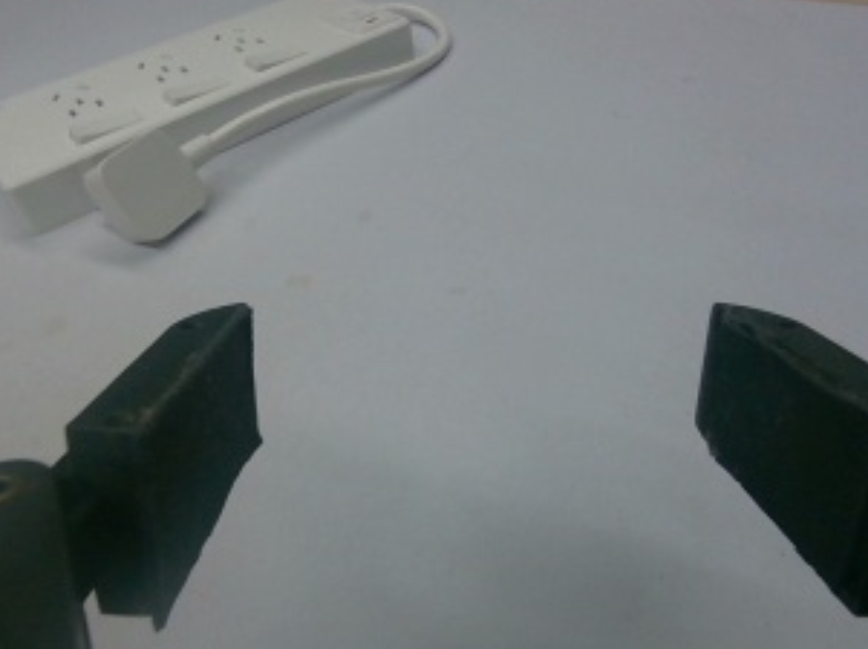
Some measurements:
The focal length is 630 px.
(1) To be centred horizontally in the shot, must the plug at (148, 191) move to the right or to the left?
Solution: right
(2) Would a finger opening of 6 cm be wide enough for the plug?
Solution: yep
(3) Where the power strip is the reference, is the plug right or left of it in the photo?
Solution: left
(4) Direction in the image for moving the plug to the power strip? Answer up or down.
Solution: up
